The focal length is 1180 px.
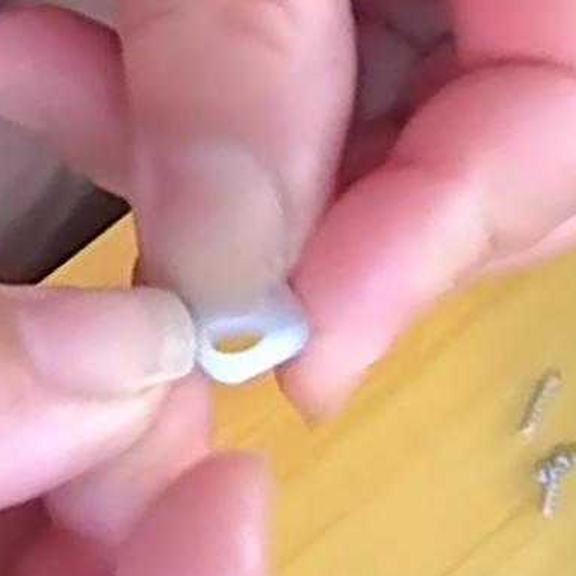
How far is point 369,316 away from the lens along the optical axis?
11.0 cm

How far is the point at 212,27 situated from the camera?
0.369ft

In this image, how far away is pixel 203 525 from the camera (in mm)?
97

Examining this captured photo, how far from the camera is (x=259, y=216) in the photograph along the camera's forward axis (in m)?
0.115

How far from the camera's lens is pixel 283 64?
11.4cm

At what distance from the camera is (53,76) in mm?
127

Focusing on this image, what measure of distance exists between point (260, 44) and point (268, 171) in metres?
0.012

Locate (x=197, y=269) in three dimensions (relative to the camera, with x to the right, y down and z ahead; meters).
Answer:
(-0.009, -0.002, 0.116)

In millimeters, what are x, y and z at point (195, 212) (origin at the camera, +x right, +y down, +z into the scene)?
(-9, -7, 116)

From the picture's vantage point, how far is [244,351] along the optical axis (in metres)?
0.113

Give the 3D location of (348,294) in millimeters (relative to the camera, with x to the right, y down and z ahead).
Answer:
(6, 1, 111)

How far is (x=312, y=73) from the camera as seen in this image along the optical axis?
11.5cm

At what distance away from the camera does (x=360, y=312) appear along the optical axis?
0.110 meters
